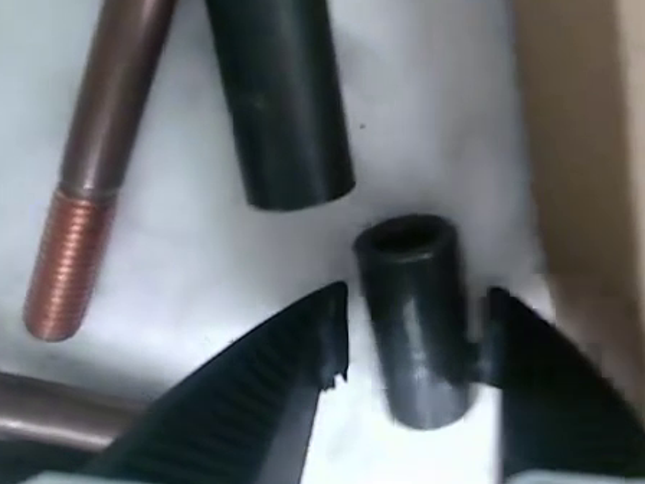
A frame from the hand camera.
**how much farther is the black sleeve located at (409, 290) compared to the cardboard box located at (629, 75)
(Unit: centimeters)**
Behind the cardboard box located at (629, 75), at a greater camera distance, sits the black sleeve located at (409, 290), by 3.7 centimetres.

**Pixel (539, 417) or pixel (153, 353), which one's closer?**
Between pixel (153, 353) and pixel (539, 417), the one that comes first in depth is pixel (539, 417).

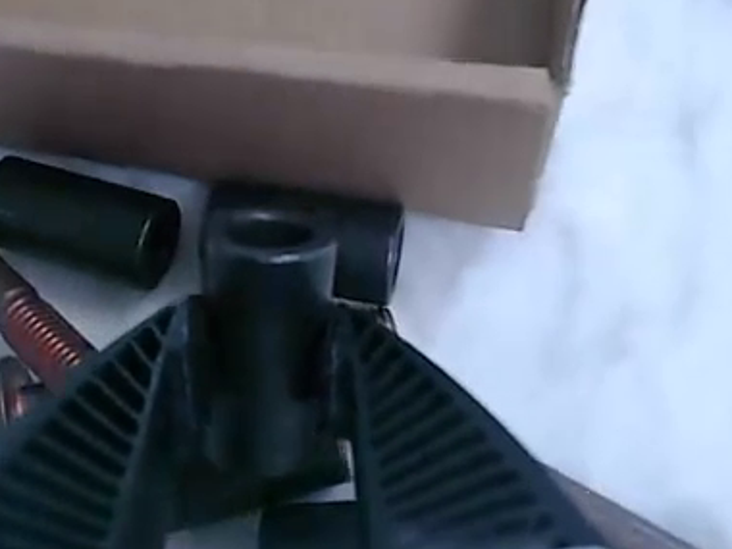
**how much farther is the black sleeve located at (268, 268) compared to pixel (60, 507)
(Unit: centimeters)**
Behind pixel (60, 507), at a greater camera distance, sits the black sleeve located at (268, 268), by 2.4 centimetres.

**Pixel (415, 47) or the cardboard box located at (147, 110), which one's closer?**
Between the cardboard box located at (147, 110) and pixel (415, 47), the one that comes first in depth is the cardboard box located at (147, 110).

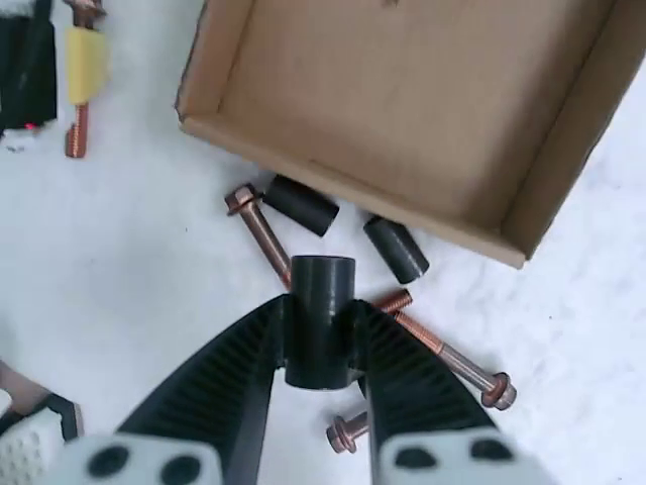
**how much farther is the box located at (404, 111) compared to the black sleeve located at (319, 322)
(Unit: centimeters)**
Behind the black sleeve located at (319, 322), at a greater camera distance, sits the box located at (404, 111), by 8.8 centimetres.

